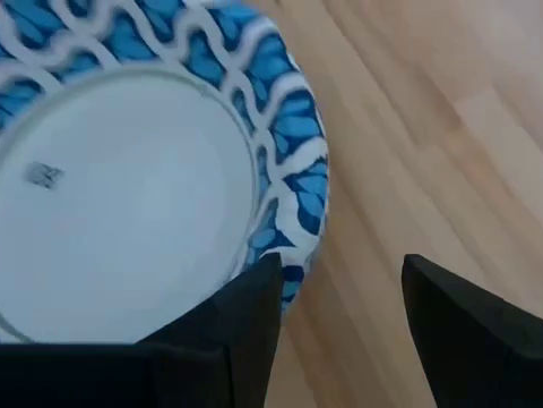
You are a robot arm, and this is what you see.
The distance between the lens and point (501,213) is 150 millimetres.
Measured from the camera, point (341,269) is 157 millimetres away.
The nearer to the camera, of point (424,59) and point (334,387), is point (334,387).
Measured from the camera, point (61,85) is 179 millimetres away.
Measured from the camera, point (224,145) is 162 millimetres away.
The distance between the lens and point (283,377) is 147 millimetres.
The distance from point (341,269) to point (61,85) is 153 millimetres.
